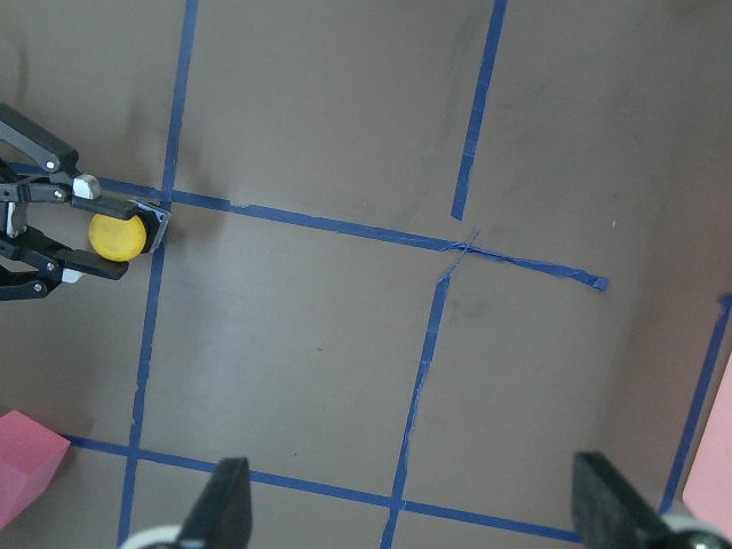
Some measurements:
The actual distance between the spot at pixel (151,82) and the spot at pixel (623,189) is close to 0.396 meters.
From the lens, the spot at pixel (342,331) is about 0.458 meters away.
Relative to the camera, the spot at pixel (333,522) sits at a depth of 0.483 meters.
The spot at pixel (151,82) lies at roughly 0.435 meters from the camera.
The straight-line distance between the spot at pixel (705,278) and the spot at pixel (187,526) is 0.461 meters.
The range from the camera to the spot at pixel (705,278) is 0.440 meters.
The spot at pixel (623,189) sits 0.433 meters from the camera.
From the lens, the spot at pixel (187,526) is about 0.113 meters away.
